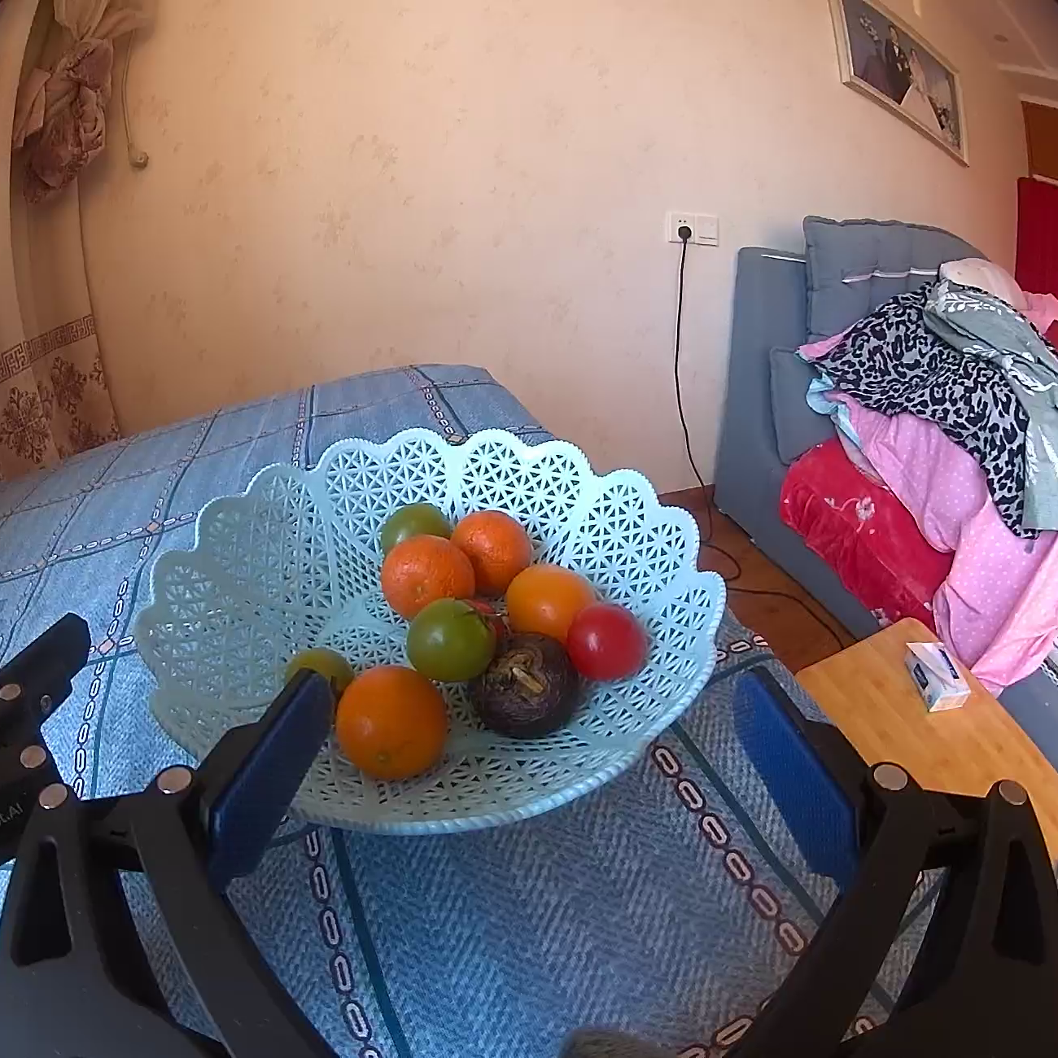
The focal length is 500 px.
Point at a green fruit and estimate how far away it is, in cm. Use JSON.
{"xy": [449, 637], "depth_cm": 15.7}
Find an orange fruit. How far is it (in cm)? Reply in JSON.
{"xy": [391, 721], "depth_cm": 13.9}
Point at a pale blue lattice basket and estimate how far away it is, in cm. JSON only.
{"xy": [277, 574], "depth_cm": 21.3}
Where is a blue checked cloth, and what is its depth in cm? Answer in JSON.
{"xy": [657, 905], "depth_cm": 11.5}
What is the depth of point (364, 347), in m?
1.07
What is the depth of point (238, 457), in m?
0.39
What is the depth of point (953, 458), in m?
0.75
